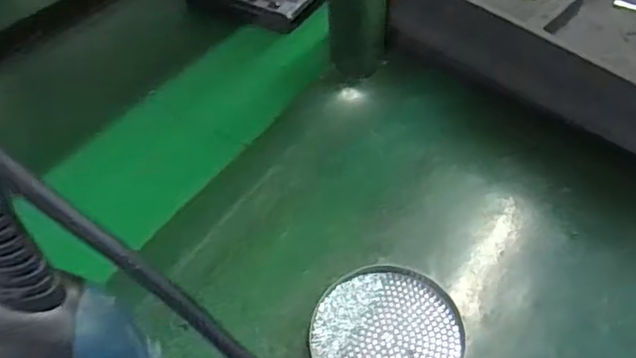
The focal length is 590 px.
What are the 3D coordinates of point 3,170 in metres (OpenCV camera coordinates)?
(-0.067, -0.002, 0.139)

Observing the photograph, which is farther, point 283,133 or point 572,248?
point 283,133

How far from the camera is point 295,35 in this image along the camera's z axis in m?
0.692

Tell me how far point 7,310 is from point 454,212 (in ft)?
1.378

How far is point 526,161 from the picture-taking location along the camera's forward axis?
552 millimetres

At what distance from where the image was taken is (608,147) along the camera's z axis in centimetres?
54.5

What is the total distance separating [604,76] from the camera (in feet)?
1.600

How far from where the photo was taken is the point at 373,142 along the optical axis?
58.2cm

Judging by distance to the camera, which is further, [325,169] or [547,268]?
[325,169]

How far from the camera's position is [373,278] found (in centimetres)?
47.9

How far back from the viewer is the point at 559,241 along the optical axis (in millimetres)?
511

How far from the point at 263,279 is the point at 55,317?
32.9 cm

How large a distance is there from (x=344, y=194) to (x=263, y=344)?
15.5 cm

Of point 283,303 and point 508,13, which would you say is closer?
point 283,303

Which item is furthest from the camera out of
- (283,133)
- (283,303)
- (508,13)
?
(283,133)

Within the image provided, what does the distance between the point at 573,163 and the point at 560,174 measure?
0.019m

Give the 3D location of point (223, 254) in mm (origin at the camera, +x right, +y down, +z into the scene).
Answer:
(-74, 61, 505)

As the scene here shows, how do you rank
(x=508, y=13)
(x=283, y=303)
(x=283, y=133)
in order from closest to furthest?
1. (x=283, y=303)
2. (x=508, y=13)
3. (x=283, y=133)

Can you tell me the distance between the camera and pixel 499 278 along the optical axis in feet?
1.574

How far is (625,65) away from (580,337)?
25.5 cm

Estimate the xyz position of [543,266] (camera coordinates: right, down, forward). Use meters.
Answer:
(0.195, 0.075, 0.491)

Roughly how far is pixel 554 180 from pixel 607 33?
0.165m

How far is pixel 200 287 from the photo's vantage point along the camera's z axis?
0.483m
